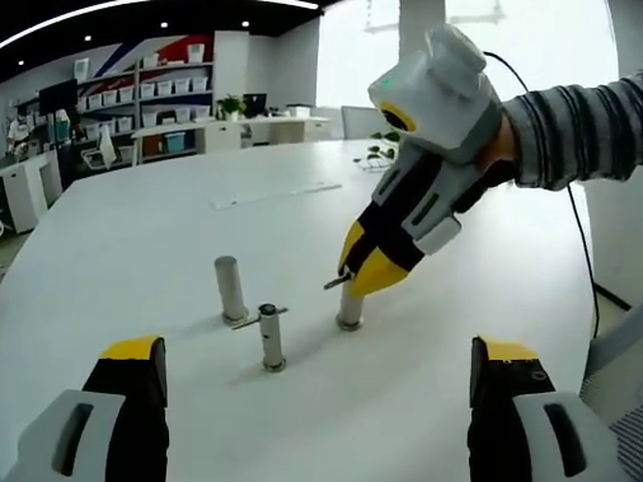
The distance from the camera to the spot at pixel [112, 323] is 20.2cm.
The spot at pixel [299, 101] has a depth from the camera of 475.3cm.
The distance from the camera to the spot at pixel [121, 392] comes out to 5.4cm.
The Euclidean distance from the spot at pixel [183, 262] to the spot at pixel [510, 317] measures 39.9cm.
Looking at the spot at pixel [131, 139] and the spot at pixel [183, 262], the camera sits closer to the spot at pixel [183, 262].
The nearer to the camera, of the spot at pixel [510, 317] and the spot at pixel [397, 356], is the spot at pixel [397, 356].
